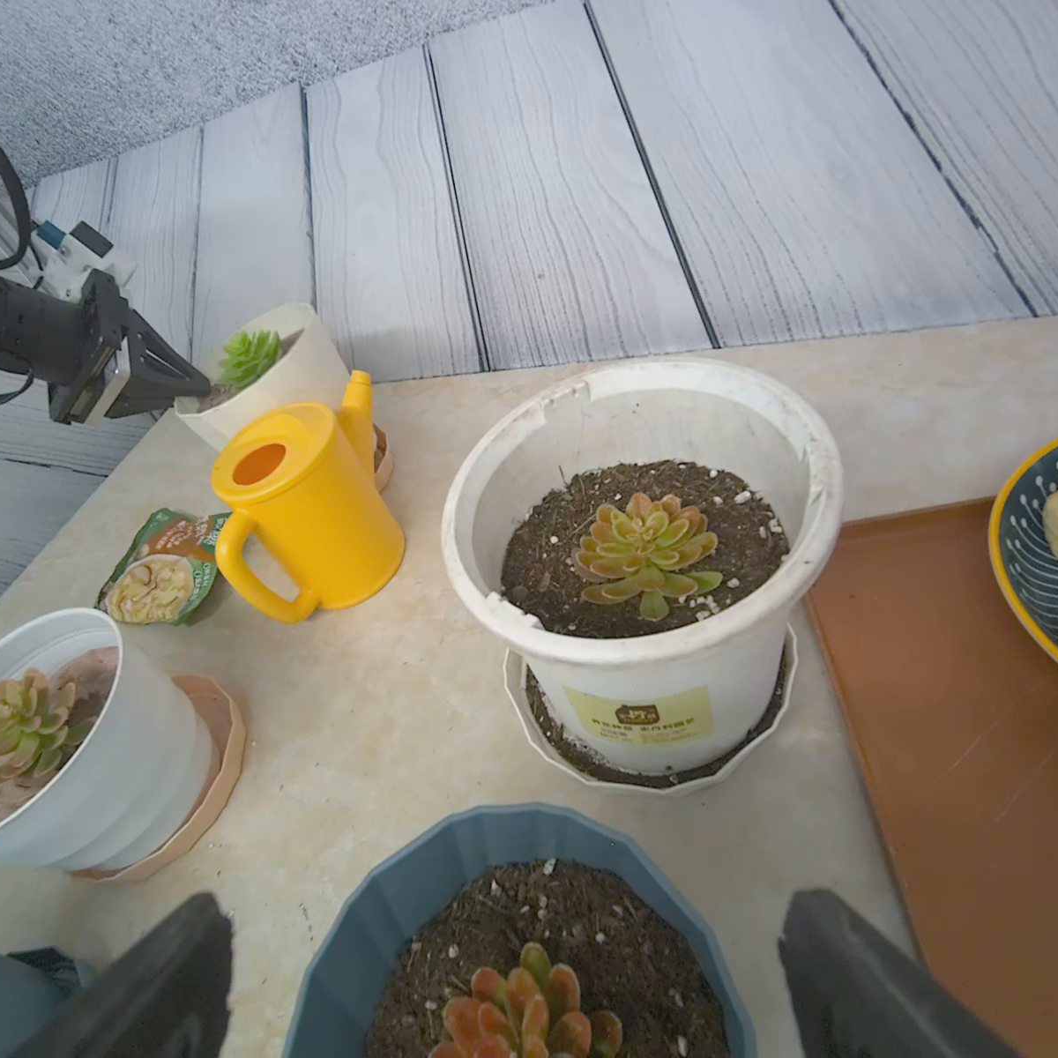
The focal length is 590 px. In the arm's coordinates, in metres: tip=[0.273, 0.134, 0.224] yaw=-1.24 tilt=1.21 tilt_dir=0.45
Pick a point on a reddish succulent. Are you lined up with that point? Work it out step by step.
Reddish succulent: at (530, 1008)
Where the gripper would land if lowered straight down: (631, 1014)
Offset right in the picture ≈ -0.028 m
Offset up in the picture ≈ 0.001 m
Picture right, in the arm's axes = (cos(yaw), sin(yaw)) = (cos(-1.24), sin(-1.24)) = (0.325, -0.946)
Picture up, in the arm's axes = (-sin(yaw), cos(yaw)) = (0.946, 0.325)
Move = offset right × picture right + offset up × picture up = -0.028 × (0.325, -0.946) + 0.001 × (0.946, 0.325) = (-0.008, 0.027) m
Target = tip + move = (0.273, 0.134) + (-0.008, 0.027) = (0.265, 0.161) m
Length of the move = √((-0.008)² + 0.027²) = 0.028 m
Lined up (within 0.02 m)? 0.028 ≥ 0.02, so no
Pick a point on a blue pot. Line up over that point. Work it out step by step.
Blue pot: at (412, 898)
Where the gripper would land if lowered straight down: (631, 1014)
Offset right in the picture ≈ -0.072 m
Offset up in the picture ≈ 0.032 m
Picture right, in the arm's axes = (cos(yaw), sin(yaw)) = (cos(-1.24), sin(-1.24)) = (0.325, -0.946)
Picture up, in the arm's axes = (-sin(yaw), cos(yaw)) = (0.946, 0.325)
Move = offset right × picture right + offset up × picture up = -0.072 × (0.325, -0.946) + 0.032 × (0.946, 0.325) = (0.007, 0.079) m
Target = tip + move = (0.273, 0.134) + (0.007, 0.079) = (0.280, 0.213) m
Length of the move = √(0.007² + 0.079²) = 0.079 m
Already lined up (within 0.02 m)? 0.079 ≥ 0.02, so no
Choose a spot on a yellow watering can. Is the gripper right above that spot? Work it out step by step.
Yellow watering can: at (309, 523)
Where the gripper would land if lowered straight down: (631, 1014)
Offset right in the picture ≈ -0.181 m
Offset up in the picture ≈ 0.254 m
Picture right, in the arm's axes = (cos(yaw), sin(yaw)) = (cos(-1.24), sin(-1.24)) = (0.325, -0.946)
Picture up, in the arm's axes = (-sin(yaw), cos(yaw)) = (0.946, 0.325)
Move = offset right × picture right + offset up × picture up = -0.181 × (0.325, -0.946) + 0.254 × (0.946, 0.325) = (0.181, 0.254) m
Target = tip + move = (0.273, 0.134) + (0.181, 0.254) = (0.454, 0.388) m
Length of the move = √(0.181² + 0.254²) = 0.312 m
Lined up (within 0.02 m)? 0.312 ≥ 0.02, so no
